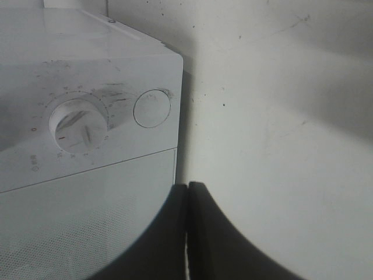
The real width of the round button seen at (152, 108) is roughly 3.5 centimetres.
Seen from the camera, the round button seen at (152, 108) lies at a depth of 25.1 centimetres.
